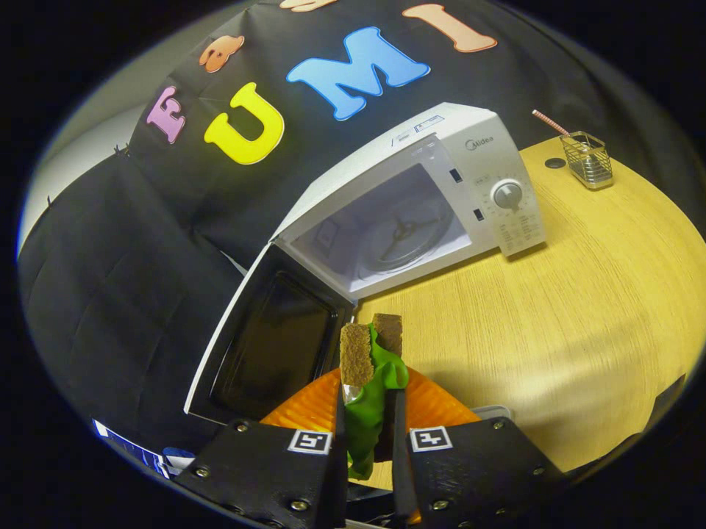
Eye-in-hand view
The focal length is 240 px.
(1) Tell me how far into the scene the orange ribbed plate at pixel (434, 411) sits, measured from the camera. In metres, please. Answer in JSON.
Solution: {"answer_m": 0.079}
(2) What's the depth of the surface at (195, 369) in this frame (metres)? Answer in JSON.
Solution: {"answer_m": 0.736}
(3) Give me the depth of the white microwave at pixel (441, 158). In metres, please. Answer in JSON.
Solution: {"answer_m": 0.252}
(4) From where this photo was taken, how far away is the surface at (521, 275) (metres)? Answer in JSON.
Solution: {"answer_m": 0.299}
